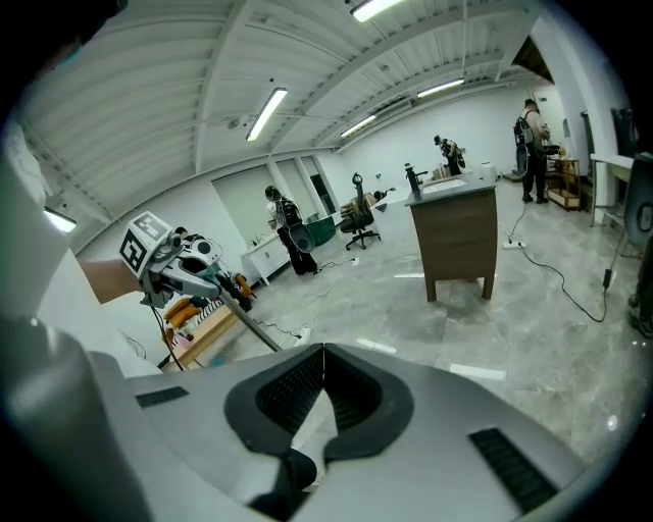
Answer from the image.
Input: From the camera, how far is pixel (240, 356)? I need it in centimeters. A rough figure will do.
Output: Approximately 139cm.
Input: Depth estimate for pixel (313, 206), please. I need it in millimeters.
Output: It's roughly 4561mm from the lens.
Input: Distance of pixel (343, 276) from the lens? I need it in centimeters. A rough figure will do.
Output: Pixel (343, 276) sits about 194cm away.
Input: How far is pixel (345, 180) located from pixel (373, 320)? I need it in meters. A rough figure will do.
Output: approx 5.48m
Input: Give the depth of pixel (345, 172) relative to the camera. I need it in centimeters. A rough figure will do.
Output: Pixel (345, 172) sits about 530cm away.
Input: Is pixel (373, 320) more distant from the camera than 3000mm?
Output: No
